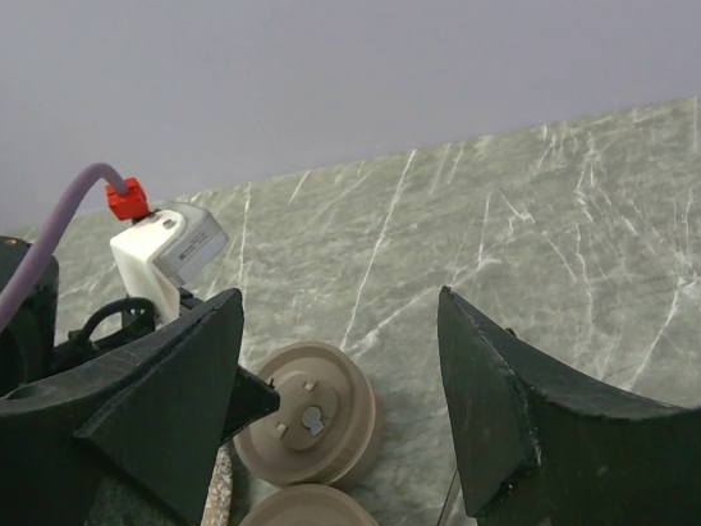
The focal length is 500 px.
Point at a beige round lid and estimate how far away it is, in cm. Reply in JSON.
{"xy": [321, 438], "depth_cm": 37.5}
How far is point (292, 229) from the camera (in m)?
0.63
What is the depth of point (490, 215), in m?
0.55
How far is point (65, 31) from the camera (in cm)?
58.5
